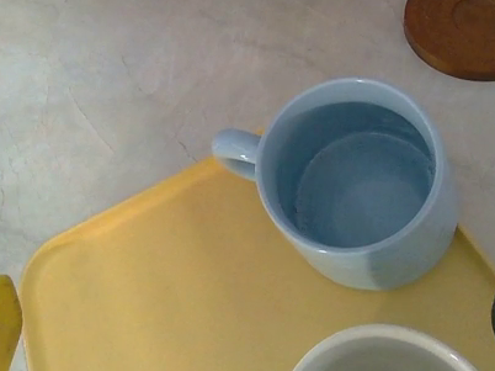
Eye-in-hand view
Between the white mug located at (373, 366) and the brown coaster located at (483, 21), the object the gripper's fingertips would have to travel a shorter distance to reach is the white mug.
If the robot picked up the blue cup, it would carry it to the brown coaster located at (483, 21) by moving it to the right in the frame.
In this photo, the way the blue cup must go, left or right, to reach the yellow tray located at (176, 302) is left.
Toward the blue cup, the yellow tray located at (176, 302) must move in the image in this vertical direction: up.
